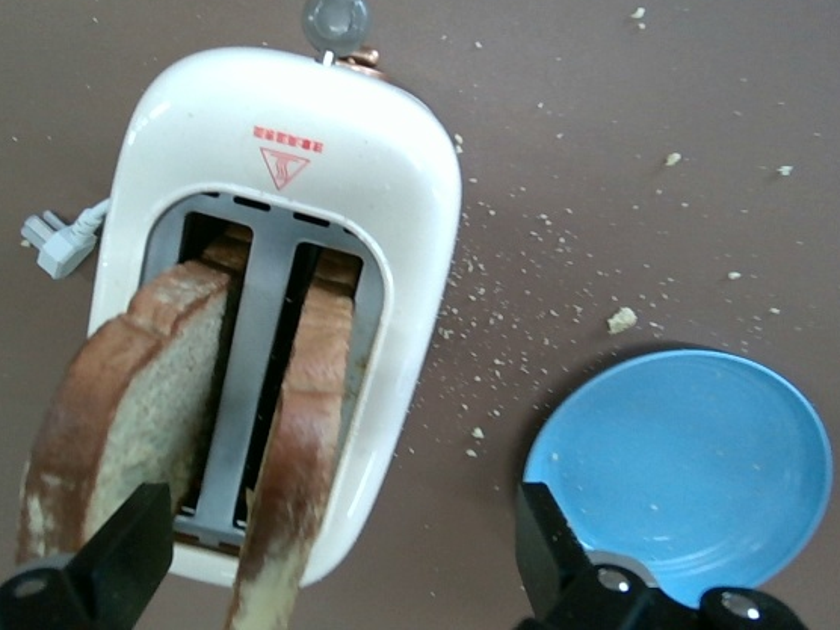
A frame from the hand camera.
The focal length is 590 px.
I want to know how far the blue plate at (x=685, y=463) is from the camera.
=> 0.398 metres
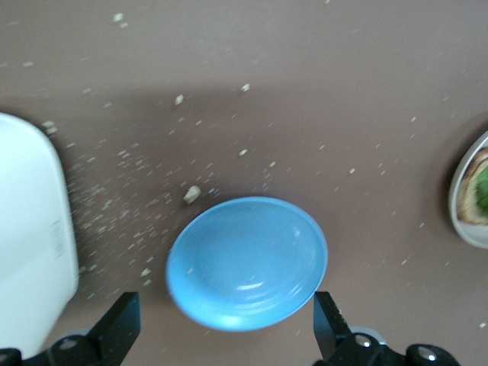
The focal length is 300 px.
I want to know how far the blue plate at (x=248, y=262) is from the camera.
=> 0.384 metres
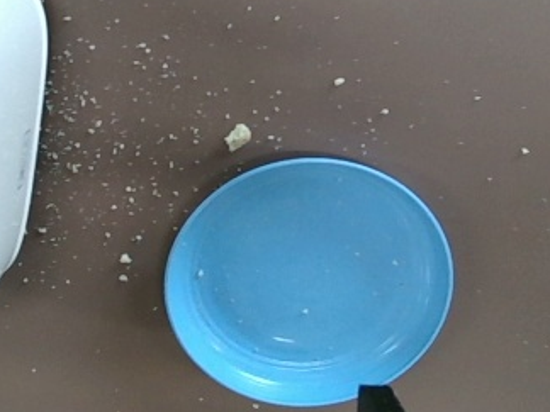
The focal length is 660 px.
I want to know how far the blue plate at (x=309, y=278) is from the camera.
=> 0.472 metres
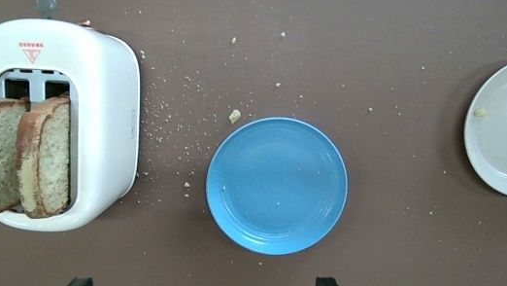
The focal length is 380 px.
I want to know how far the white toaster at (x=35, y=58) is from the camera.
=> 0.368 metres
